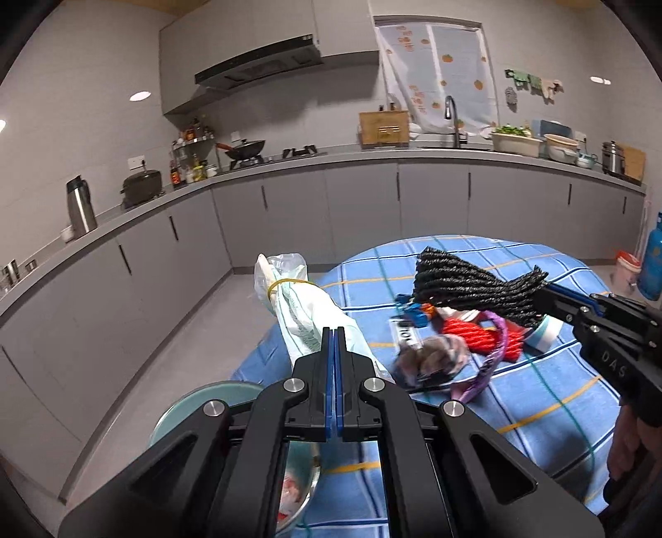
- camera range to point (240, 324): 54.4 inches
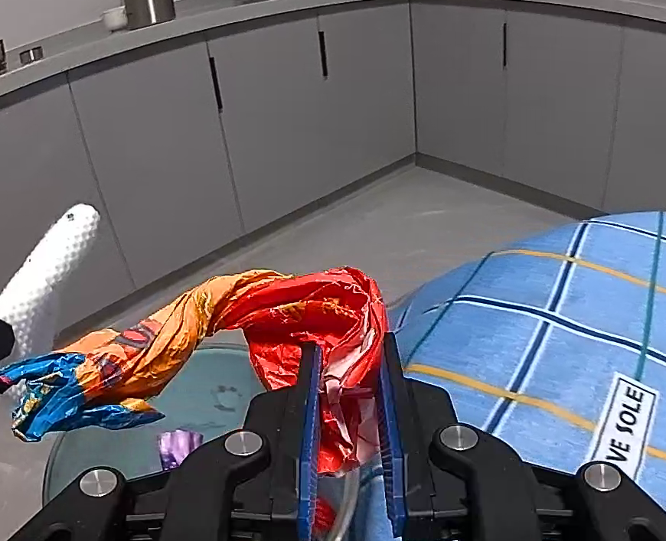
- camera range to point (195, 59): 44.5 inches
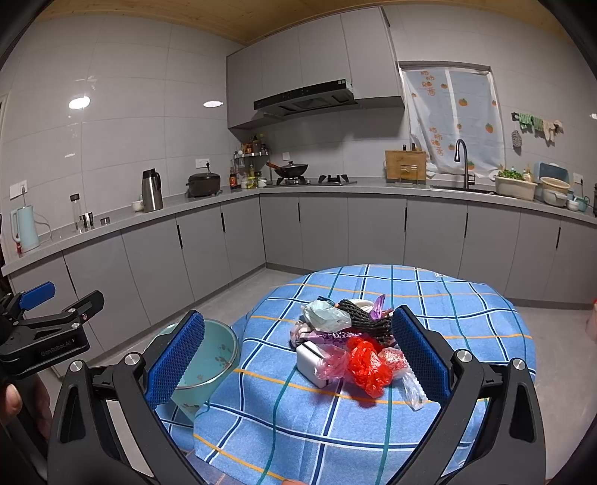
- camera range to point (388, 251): 60.9 inches
